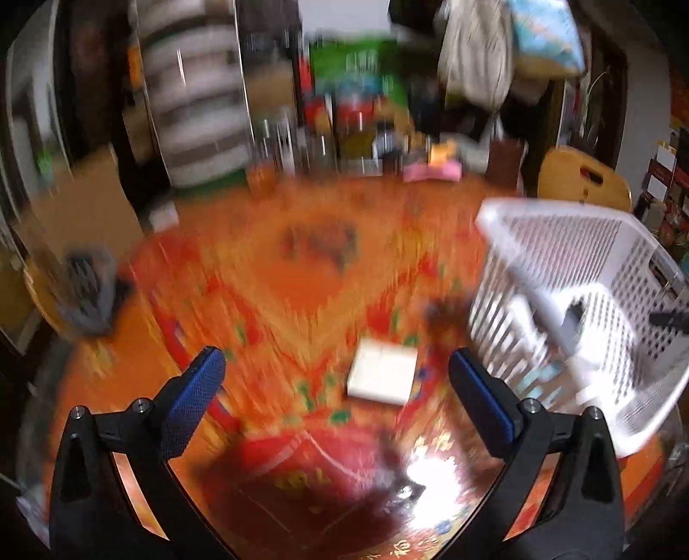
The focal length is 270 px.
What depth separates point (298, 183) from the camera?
0.558 metres

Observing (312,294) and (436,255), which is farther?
(436,255)

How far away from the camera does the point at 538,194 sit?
756 millimetres

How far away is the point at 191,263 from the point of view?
1.225 ft

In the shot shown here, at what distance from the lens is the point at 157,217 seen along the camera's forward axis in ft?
1.699

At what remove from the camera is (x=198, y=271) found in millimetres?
357

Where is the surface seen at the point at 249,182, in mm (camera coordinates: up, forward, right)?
(187, 519, -185)

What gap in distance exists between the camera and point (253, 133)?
0.585 m

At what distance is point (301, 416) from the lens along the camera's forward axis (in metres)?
0.200

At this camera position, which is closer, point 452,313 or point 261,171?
point 452,313

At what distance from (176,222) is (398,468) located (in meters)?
0.567

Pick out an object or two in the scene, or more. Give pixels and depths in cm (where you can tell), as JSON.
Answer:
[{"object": "dark phone stand", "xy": [86, 280]}, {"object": "white flat block", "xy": [382, 376], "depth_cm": 19.6}]

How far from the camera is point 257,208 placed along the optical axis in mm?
488

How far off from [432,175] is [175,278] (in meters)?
0.548

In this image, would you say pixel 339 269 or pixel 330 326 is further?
pixel 339 269

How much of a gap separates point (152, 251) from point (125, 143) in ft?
2.733

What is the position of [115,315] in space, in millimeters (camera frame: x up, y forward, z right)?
(-67, 292, -334)

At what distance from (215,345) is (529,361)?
289mm
